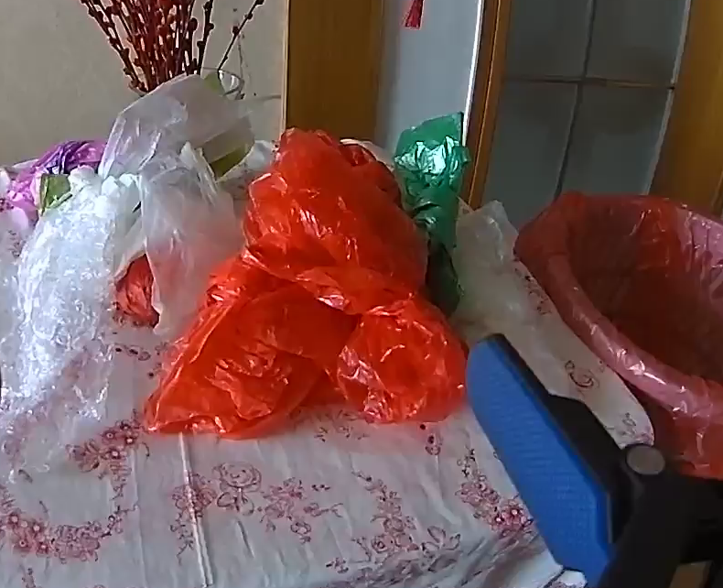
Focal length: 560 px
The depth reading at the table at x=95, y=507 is 214 mm.
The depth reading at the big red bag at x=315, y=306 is 280 mm.
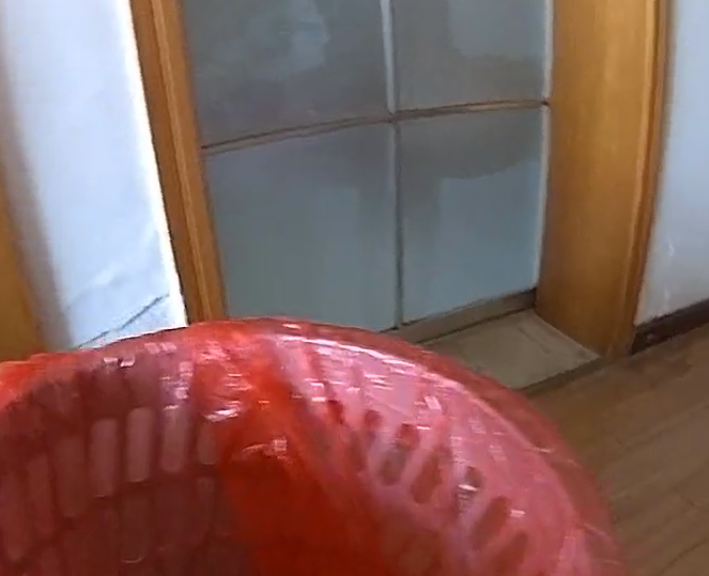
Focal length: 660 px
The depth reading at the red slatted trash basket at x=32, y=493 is 261 mm.
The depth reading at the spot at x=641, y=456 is 1229 mm.
